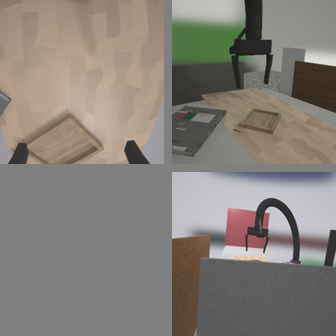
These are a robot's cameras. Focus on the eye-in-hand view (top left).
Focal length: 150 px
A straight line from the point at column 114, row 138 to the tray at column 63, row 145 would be 0.096m long.
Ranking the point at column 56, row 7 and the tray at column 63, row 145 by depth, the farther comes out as the tray at column 63, row 145.
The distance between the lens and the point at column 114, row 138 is 0.264m.
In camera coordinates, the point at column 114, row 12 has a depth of 0.180m.
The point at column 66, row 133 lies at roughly 0.242m from the camera.
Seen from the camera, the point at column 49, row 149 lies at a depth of 0.254m.
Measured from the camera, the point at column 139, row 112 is 0.247m away.
